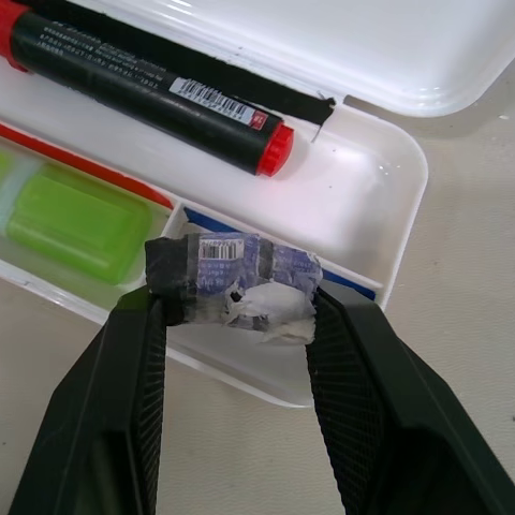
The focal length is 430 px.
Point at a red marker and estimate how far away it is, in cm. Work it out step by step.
Pixel: (236, 131)
Edge pixels: (102, 102), (125, 52)
Span in the image = √((125 - 102)² + (102 - 52)²) = 55 px
Actual span ≈ 1.6 cm
Distance = focal length × actual span / span in the image = 430 × 1.6 / 55 = 12.5 cm
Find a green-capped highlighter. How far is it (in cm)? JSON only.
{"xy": [61, 214], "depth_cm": 11.8}
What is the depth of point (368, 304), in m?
0.080
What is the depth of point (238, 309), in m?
0.084
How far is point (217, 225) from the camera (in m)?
0.123
